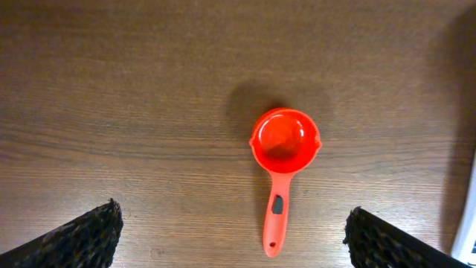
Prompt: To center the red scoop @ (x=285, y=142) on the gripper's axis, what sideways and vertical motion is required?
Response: It's 0.046 metres to the right and 0.038 metres down in the gripper's frame.

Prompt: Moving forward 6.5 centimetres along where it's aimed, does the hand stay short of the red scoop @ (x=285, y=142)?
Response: Yes.

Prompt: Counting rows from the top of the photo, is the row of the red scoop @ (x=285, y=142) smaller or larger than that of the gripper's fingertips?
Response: The row number is smaller for the red scoop @ (x=285, y=142).

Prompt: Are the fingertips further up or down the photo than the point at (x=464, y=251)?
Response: In the photo, the fingertips appear further up.

